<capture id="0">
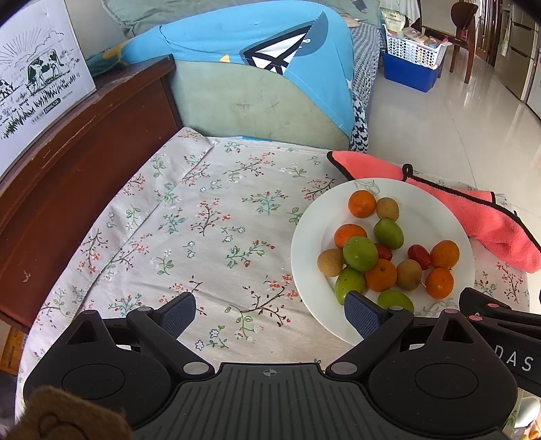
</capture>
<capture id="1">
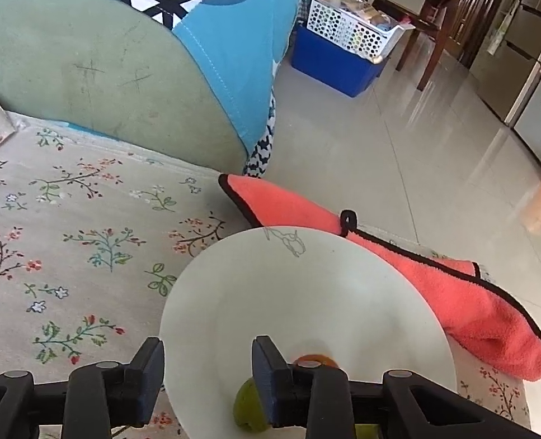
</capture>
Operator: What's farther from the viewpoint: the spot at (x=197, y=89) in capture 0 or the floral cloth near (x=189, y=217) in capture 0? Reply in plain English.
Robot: The more distant is the spot at (x=197, y=89) in capture 0.
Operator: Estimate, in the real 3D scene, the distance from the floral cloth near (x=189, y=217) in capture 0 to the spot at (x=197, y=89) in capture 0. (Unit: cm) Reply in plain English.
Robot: About 23.6 centimeters, straight-line.
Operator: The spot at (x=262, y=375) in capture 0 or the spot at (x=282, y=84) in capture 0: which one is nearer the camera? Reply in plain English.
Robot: Should be the spot at (x=262, y=375) in capture 0.
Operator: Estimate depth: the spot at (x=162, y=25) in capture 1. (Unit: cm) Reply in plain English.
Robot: The camera is 31.8 centimeters from the spot at (x=162, y=25) in capture 1.
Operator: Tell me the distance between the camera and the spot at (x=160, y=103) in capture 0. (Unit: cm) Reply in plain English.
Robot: The depth is 36.7 centimeters.
